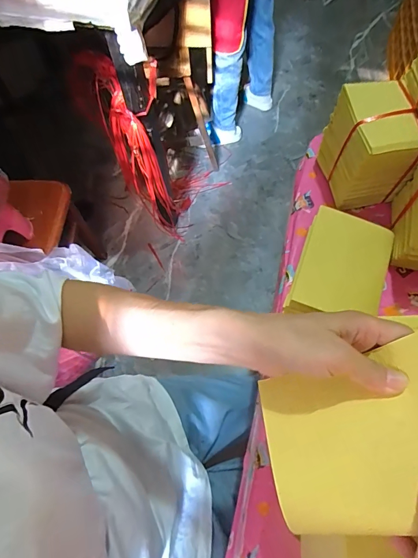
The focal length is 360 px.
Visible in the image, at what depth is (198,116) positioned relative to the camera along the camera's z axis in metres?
1.409

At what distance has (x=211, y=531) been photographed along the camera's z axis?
51.6cm

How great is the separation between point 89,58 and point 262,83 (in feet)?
2.461

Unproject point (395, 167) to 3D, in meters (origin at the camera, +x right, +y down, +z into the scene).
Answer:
(0.263, -0.156, 0.487)

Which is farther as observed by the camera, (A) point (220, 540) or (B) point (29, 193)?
(B) point (29, 193)

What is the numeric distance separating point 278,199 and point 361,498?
1.373m

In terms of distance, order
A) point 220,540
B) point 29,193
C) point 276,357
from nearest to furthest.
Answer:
point 276,357 → point 220,540 → point 29,193

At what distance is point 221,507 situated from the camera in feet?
1.790

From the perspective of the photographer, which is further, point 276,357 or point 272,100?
point 272,100

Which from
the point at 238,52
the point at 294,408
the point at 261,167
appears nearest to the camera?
the point at 294,408

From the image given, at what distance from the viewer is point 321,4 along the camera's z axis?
197.8 centimetres

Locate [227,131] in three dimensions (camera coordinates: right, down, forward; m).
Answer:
(0.087, -0.656, 1.595)

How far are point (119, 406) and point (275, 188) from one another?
1.205m

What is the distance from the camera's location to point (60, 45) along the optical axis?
52.40 inches

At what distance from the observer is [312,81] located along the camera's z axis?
1.755 m

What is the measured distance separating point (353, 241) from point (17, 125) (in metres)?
1.767

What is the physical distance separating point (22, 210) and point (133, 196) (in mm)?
538

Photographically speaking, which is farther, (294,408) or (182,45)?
(182,45)

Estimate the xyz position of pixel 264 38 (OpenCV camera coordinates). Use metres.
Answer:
(0.226, -0.975, 1.437)

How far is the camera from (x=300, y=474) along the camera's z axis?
0.846 ft

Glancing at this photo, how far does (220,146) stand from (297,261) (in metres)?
1.229

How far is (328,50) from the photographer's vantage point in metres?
1.817

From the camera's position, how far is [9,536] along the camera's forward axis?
8.54 inches
